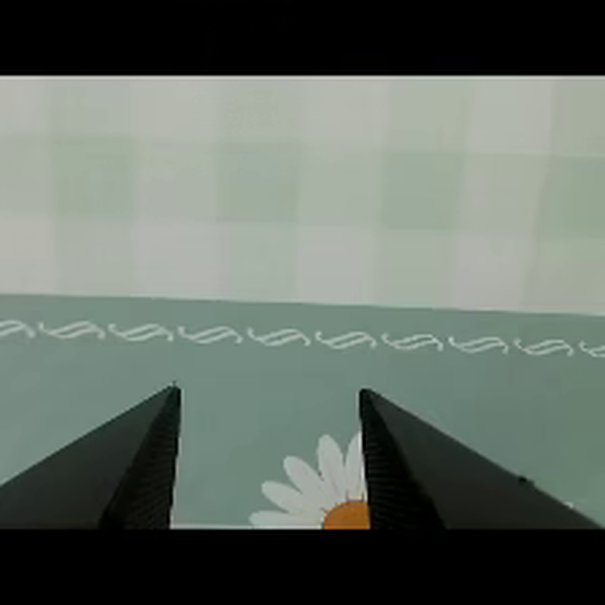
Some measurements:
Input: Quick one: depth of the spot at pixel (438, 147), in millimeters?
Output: 312 mm
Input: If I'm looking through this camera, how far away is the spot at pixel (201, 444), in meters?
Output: 0.353 m
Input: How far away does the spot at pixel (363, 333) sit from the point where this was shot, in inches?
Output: 13.3 in
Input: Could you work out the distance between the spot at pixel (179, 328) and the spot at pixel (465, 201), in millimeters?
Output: 158 mm
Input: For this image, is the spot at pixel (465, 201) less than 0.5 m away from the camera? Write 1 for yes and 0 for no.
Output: 1
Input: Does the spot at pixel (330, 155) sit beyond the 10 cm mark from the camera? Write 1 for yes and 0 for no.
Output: 1
